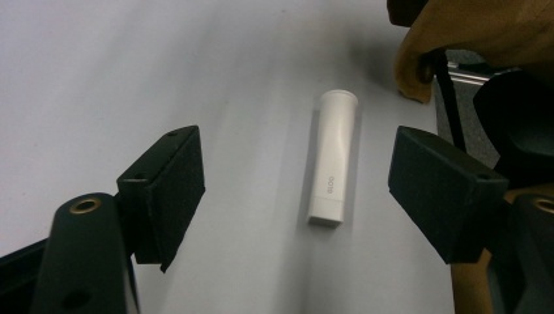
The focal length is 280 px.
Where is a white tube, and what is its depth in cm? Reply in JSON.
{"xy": [333, 160], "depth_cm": 17.7}
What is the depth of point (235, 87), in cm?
22.8
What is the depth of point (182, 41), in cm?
25.1
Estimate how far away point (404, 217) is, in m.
0.180
